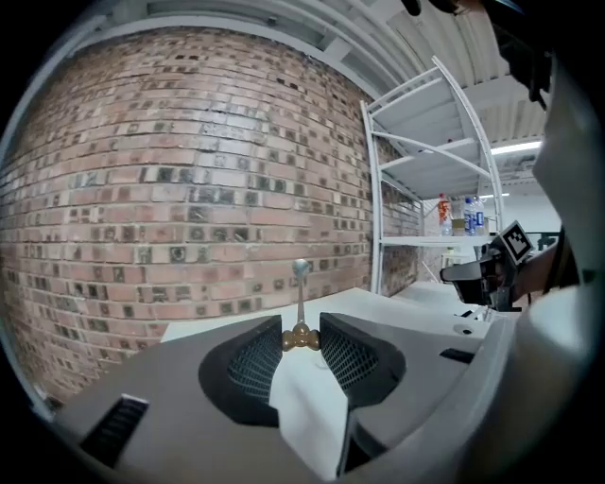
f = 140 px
Operator: How much distance separates the camera from point [242, 210]? In millimeters, please.
Robot: 431 mm
Operator: How much distance separates the camera from point [380, 260]? In millimeters, please.
Robot: 719 mm
Operator: How much distance separates the camera from point [181, 171]? In millimeters, please.
Robot: 330 mm
Operator: How much distance separates the camera from point [222, 256]? In millimeters, please.
Robot: 399 mm
Operator: How much distance separates the camera from point [214, 304]? In millimeters, please.
Robot: 381 mm
